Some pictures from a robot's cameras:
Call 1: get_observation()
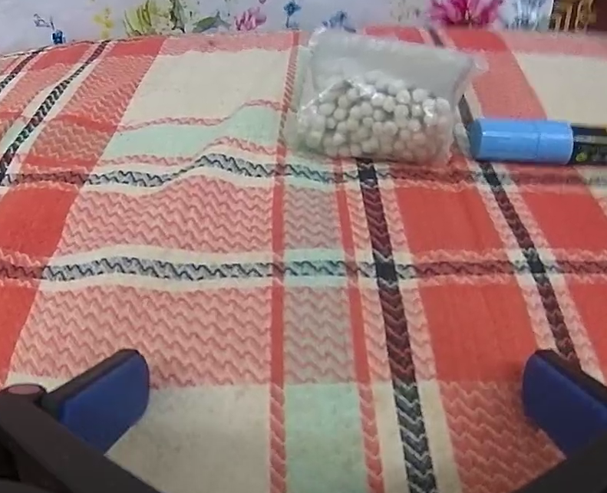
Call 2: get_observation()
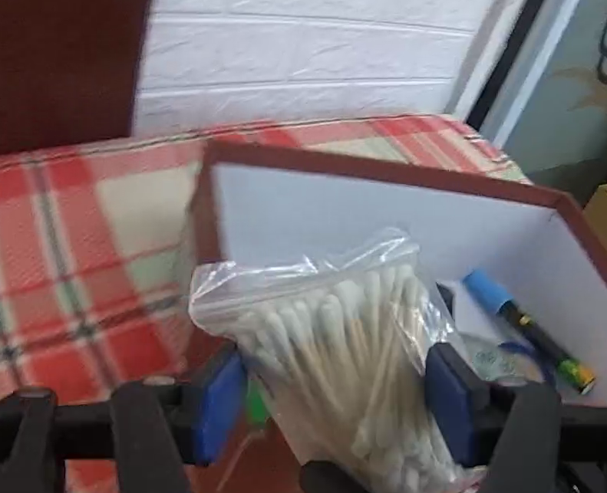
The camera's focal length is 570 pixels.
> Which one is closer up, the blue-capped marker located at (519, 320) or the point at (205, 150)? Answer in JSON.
{"estimate": "point at (205, 150)"}
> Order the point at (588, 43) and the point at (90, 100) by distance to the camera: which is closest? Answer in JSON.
{"estimate": "point at (90, 100)"}
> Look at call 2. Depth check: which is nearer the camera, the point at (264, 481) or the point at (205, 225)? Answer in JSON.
{"estimate": "point at (264, 481)"}
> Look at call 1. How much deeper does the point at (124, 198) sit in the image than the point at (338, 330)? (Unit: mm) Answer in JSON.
{"estimate_mm": 42}
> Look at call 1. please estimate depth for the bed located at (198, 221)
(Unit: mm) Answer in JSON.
{"estimate_mm": 188}
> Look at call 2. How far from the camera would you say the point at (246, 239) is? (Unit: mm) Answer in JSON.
{"estimate_mm": 358}
